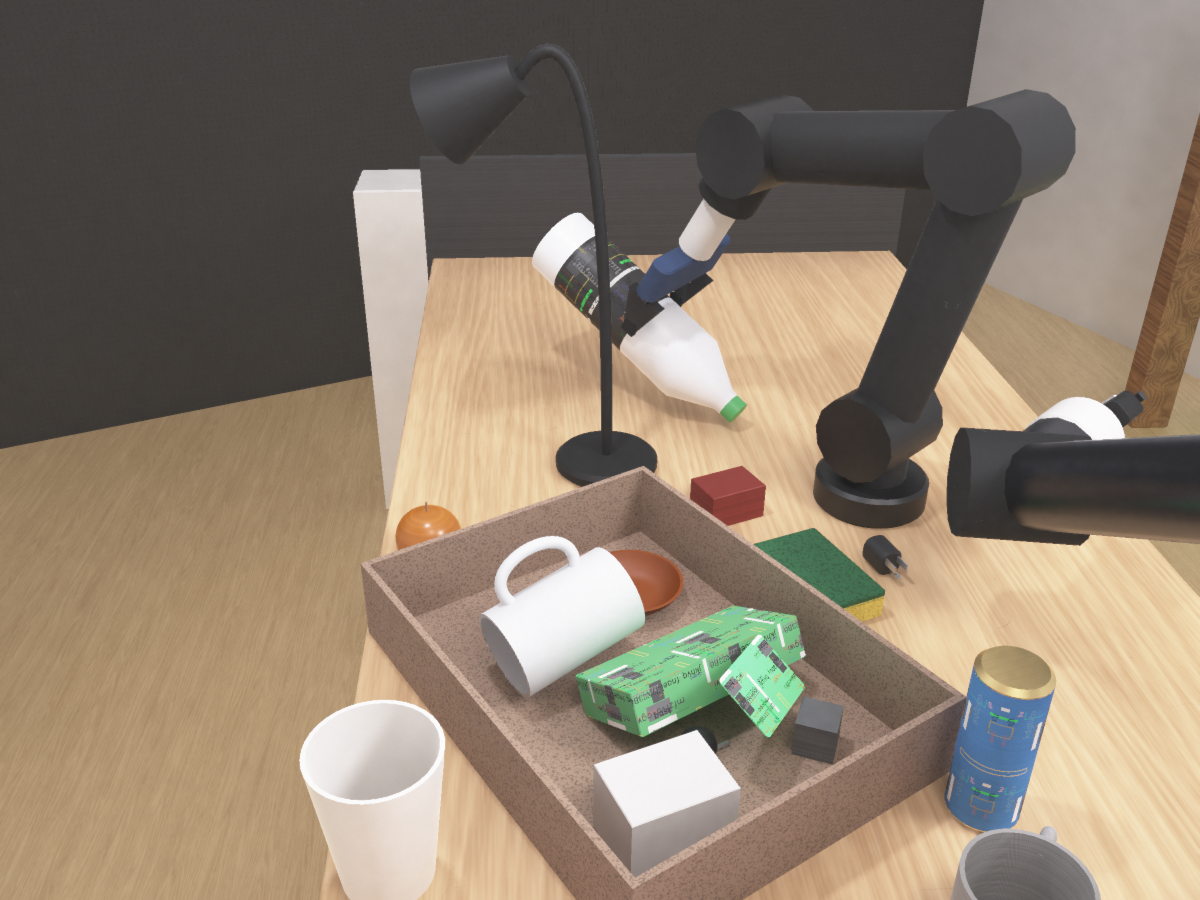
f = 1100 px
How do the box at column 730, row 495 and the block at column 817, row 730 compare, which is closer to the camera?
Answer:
The block
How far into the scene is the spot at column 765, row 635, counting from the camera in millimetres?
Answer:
874 millimeters
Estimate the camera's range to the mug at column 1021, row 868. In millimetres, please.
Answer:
692 millimeters
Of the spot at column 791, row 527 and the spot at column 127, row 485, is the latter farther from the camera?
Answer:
Yep
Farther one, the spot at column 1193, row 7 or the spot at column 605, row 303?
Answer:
The spot at column 1193, row 7
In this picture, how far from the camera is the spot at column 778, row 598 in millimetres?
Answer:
954 millimeters
